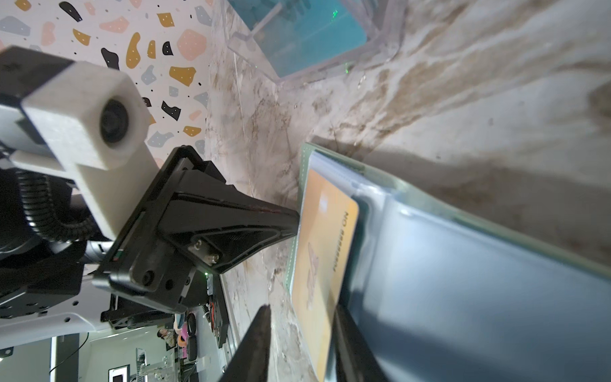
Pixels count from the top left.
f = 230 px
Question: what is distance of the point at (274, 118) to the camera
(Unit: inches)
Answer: Approximately 7.5 inches.

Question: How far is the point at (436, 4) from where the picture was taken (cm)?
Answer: Estimated at 7.7 centimetres.

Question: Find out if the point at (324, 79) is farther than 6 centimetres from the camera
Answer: yes

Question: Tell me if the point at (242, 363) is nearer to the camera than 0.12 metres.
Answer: yes

